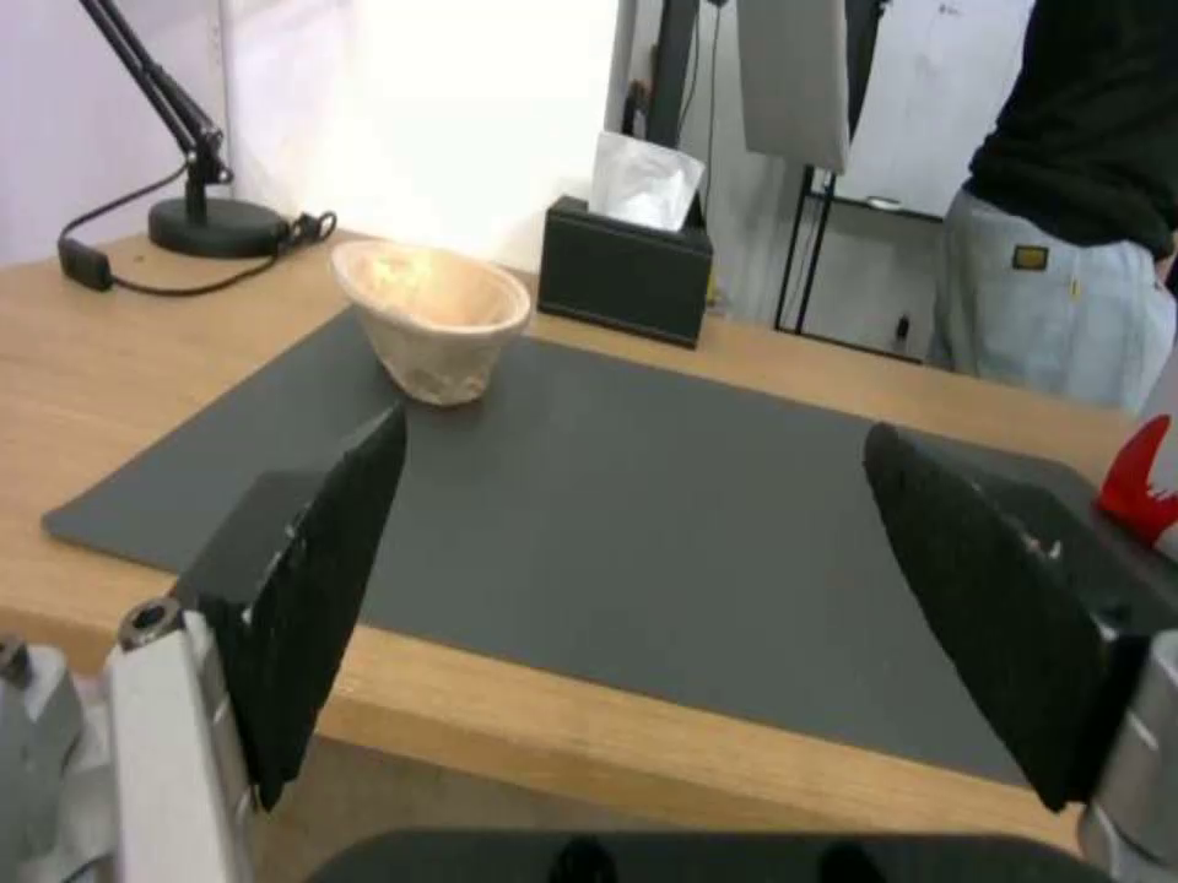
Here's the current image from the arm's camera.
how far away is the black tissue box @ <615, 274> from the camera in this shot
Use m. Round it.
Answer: approximately 0.71 m
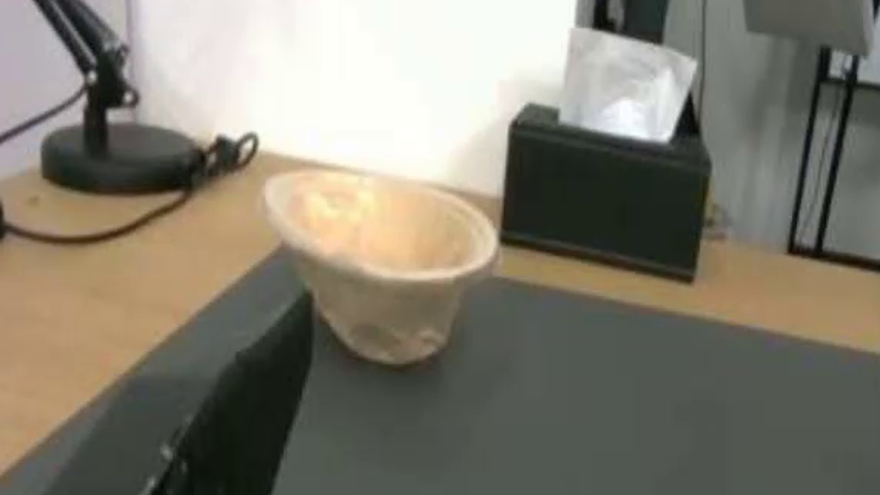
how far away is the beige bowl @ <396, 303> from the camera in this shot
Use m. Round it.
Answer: approximately 0.46 m
